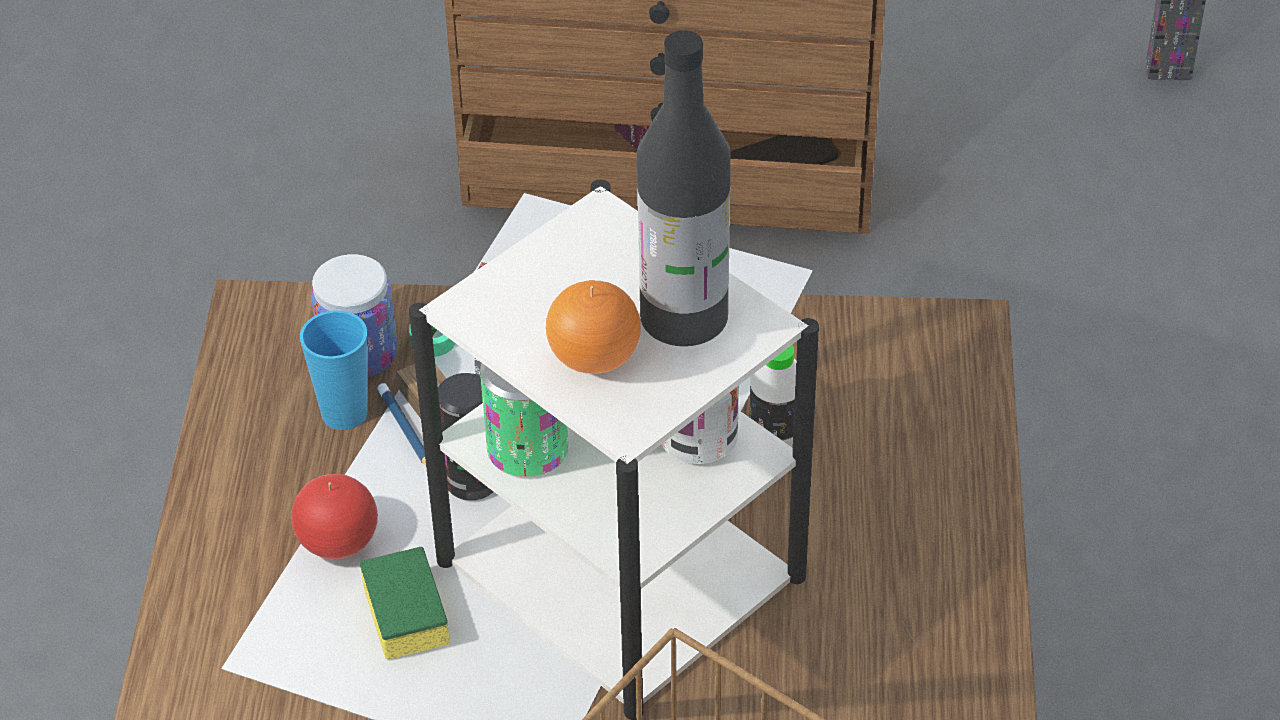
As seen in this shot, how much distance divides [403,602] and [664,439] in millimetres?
393

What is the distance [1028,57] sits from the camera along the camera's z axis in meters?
4.027

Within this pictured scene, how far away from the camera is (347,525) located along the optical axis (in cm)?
244.3

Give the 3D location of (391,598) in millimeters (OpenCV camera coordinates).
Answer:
(-231, 222, 2411)

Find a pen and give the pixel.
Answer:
(402, 421)

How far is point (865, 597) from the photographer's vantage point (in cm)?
245.2

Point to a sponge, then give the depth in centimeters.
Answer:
[404, 603], 240.7 centimeters

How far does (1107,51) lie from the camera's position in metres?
4.035

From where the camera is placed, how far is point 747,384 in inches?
104.05

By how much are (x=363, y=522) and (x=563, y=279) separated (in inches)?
13.83

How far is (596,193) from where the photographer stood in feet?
7.678

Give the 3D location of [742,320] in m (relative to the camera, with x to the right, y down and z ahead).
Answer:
(0.088, -0.034, 2.227)

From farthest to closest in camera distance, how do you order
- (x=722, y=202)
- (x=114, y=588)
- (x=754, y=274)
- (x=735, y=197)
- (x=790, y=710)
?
(x=735, y=197) > (x=114, y=588) > (x=754, y=274) > (x=790, y=710) > (x=722, y=202)

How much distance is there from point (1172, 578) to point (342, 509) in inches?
51.29

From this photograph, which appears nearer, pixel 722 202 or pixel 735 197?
pixel 722 202

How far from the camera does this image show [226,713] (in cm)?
237.0

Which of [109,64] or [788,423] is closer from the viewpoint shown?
[788,423]

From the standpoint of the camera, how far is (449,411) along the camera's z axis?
2.447m

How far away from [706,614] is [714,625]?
0.049 ft
